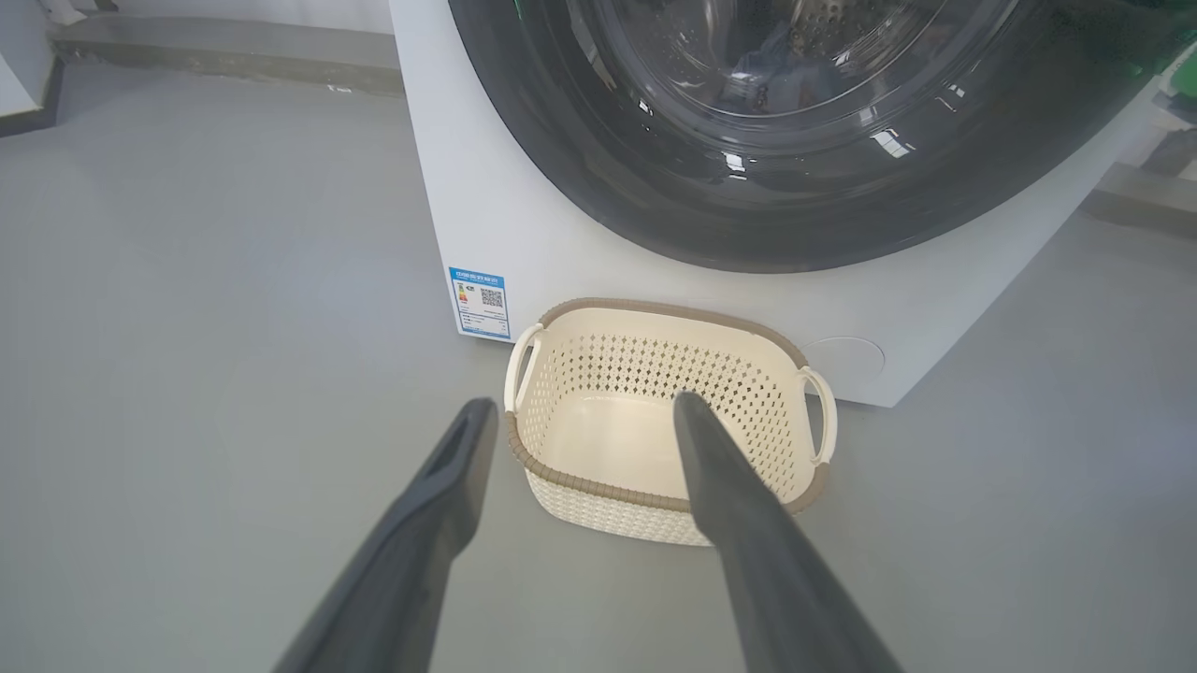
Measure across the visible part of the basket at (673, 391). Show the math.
True size ≈ 23.3 cm
Opposite edges: (648, 540), (687, 308)
Apparent size = √((687 − 648)² + (540 − 308)²) = 235 px
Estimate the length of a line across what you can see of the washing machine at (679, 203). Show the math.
True size ≈ 56.9 cm
Opposite edges: (429, 203), (1078, 203)
Apparent size = 1078 − 429 = 649 px
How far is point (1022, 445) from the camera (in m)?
0.56
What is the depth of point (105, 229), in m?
0.70
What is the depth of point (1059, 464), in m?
0.54
